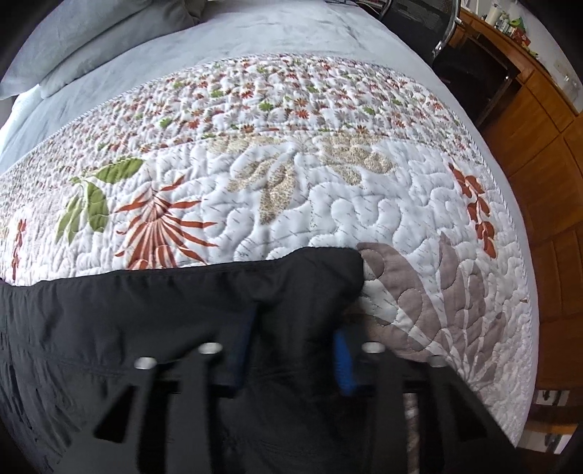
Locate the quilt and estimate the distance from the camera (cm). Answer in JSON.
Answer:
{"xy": [328, 182], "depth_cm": 14.4}

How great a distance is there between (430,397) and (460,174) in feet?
0.669

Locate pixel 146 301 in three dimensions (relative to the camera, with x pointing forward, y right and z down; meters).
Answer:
(0.110, -0.086, 0.032)

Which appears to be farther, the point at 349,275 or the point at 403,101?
the point at 403,101

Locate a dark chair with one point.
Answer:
(437,37)

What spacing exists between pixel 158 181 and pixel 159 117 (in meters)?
0.088

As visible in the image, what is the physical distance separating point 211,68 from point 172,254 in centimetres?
23.3

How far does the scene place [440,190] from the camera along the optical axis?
151mm

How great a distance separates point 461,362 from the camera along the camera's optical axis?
108 millimetres

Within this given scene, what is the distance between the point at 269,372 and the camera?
0.104 m

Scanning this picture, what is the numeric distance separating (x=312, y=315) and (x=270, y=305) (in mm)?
25

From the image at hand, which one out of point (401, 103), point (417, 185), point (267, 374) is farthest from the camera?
point (401, 103)

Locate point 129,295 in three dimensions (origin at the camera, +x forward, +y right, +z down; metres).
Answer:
(0.109, -0.100, 0.029)

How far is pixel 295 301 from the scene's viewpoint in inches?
4.35

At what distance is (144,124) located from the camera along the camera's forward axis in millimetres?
162

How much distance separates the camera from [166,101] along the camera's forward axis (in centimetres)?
17.1

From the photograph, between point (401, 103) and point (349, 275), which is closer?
point (349, 275)

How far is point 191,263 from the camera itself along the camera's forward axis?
0.124m

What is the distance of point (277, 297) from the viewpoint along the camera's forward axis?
11.5 centimetres

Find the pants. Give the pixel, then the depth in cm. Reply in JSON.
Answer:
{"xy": [182, 310], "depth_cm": 11.2}
